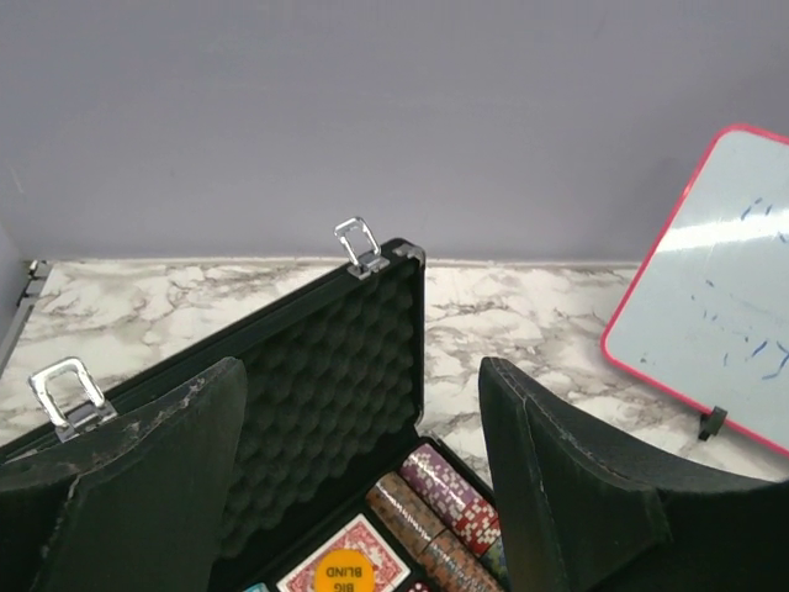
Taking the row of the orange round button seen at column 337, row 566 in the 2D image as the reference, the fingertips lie above it.
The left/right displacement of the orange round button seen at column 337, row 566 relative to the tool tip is 1.4 inches left.
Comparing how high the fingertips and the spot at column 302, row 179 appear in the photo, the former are lower.
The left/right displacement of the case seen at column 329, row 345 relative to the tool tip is 1.4 inches left.
